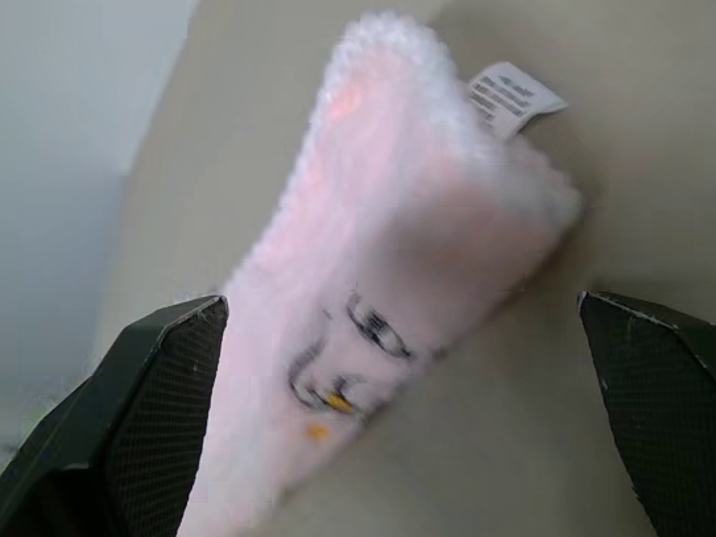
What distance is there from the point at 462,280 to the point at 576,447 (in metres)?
0.038

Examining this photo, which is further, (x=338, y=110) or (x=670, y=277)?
(x=338, y=110)

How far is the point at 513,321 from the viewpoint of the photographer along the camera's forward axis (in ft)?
0.355

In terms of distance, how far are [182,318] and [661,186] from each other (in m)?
0.085

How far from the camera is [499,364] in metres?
0.109

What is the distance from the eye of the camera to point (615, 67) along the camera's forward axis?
0.103 m

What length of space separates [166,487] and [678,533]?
71 millimetres

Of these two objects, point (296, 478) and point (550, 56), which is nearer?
point (550, 56)

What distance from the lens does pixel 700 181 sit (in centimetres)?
8.9

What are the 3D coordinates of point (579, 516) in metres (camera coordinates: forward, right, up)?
(0.089, 0.038, -0.043)

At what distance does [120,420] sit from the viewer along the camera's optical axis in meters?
0.059

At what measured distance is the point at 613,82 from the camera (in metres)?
0.103

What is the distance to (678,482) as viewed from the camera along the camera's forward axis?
72 millimetres

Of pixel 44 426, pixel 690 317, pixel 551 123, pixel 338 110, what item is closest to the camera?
pixel 44 426

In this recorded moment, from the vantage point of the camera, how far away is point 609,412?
0.087 metres

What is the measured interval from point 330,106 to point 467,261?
0.070m

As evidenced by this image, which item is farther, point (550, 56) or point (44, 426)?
point (550, 56)

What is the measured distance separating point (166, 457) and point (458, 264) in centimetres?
6.4

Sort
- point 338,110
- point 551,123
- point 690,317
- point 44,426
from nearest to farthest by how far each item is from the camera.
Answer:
1. point 44,426
2. point 690,317
3. point 551,123
4. point 338,110

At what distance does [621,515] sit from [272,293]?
0.132 metres

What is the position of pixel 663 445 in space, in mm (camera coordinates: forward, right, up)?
(75, 44, -25)

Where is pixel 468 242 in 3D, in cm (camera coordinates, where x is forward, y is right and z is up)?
(10.3, 2.2, 0.5)

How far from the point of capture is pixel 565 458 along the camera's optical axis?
9.4cm
